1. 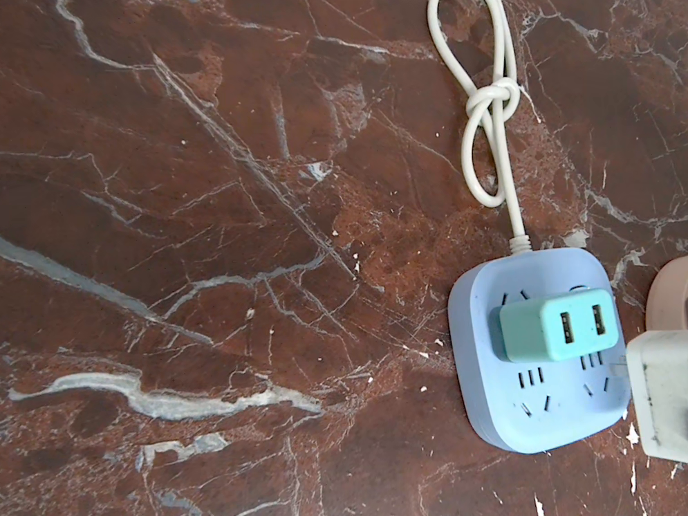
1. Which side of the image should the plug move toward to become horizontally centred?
Left.
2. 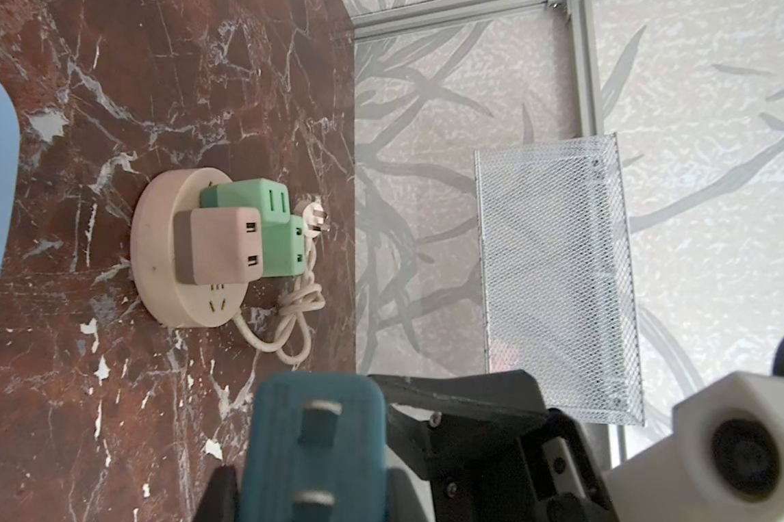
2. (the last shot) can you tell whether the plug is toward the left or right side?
Left.
